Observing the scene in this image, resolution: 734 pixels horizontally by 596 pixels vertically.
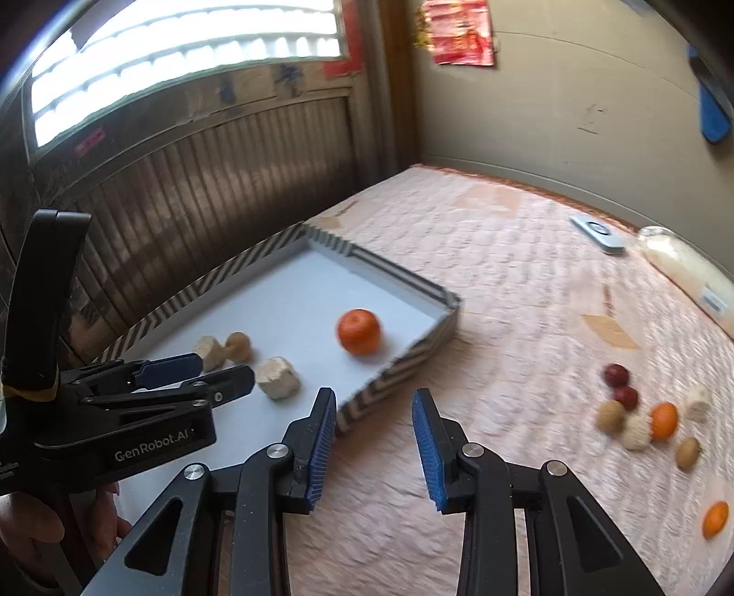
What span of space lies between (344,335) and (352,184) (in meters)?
0.55

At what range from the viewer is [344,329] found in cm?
20.4

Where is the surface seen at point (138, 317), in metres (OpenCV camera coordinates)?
(-0.354, -0.012, 0.329)

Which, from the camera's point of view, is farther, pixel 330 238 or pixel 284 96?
pixel 284 96

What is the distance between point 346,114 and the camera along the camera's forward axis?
1.684ft

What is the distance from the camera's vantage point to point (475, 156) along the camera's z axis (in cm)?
62.8

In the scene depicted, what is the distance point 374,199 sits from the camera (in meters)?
0.45

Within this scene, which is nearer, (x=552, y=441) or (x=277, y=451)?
(x=277, y=451)

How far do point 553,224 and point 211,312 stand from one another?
0.48 metres

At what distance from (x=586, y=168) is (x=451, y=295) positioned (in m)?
0.64

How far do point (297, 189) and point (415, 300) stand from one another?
410mm

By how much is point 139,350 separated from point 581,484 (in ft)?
1.16

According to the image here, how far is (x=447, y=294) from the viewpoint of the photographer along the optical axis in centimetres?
20.9

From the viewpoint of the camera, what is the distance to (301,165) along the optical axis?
488 mm

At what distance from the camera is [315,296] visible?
27.2 centimetres

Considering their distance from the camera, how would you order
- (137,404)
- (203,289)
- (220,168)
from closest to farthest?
1. (137,404)
2. (203,289)
3. (220,168)

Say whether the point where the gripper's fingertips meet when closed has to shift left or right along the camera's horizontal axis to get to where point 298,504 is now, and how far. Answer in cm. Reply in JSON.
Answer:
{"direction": "left", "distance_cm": 2.0}

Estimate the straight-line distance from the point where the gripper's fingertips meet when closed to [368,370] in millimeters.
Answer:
77

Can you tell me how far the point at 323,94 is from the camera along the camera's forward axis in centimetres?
42.8

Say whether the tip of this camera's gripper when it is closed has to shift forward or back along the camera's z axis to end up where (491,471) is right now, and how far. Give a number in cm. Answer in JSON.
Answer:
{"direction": "back", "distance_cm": 6.3}

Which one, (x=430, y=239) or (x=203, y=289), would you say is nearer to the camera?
(x=203, y=289)

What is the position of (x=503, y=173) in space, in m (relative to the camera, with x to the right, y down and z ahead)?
(0.360, -0.405, 0.613)

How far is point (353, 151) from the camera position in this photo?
1.909 ft

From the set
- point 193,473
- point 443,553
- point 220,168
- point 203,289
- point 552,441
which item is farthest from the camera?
point 220,168

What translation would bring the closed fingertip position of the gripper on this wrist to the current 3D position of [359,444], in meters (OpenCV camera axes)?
(-0.007, 0.039, 0.039)

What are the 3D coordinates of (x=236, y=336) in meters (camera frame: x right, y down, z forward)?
(-0.108, 0.008, 0.213)

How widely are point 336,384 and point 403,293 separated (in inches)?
3.99
